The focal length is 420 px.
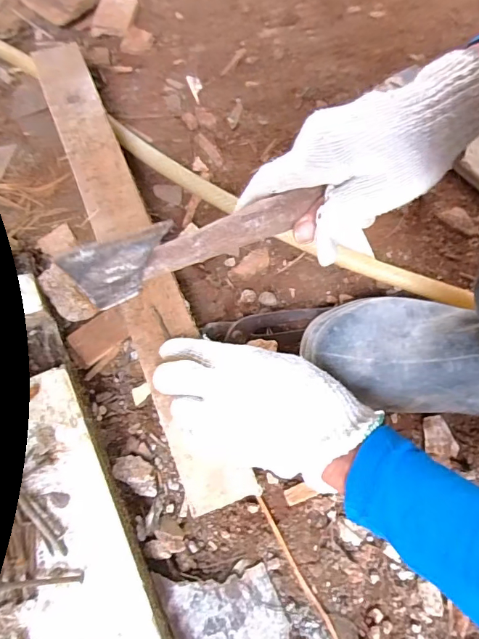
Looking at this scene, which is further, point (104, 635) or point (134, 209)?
point (134, 209)

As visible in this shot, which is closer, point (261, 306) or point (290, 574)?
point (290, 574)

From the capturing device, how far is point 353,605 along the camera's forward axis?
342 millimetres

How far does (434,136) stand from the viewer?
259 millimetres

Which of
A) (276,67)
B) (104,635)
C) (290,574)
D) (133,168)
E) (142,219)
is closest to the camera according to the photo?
(104,635)

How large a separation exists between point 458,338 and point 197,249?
0.234 meters

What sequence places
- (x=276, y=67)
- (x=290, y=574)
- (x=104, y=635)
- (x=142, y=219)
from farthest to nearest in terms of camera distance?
(x=276, y=67) > (x=142, y=219) > (x=290, y=574) > (x=104, y=635)

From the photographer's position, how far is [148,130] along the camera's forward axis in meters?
0.515

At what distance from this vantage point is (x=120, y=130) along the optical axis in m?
0.490

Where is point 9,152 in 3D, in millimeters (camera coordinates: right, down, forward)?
(-276, -199, 501)

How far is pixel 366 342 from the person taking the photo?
0.374 meters

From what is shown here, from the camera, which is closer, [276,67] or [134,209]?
[134,209]

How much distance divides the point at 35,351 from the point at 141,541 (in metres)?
0.188

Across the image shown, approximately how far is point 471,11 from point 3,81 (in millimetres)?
675

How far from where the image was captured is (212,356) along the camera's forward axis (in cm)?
33.2

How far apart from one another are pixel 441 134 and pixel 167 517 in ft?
1.149

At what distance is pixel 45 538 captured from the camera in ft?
0.983

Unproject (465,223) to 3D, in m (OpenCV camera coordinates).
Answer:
(0.260, -0.110, 0.481)

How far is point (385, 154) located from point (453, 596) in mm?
257

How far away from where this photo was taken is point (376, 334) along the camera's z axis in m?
0.377

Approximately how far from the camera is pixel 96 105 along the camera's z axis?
0.454 m

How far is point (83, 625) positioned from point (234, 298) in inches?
11.37

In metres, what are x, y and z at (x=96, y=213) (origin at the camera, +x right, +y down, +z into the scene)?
(-0.141, -0.104, 0.411)
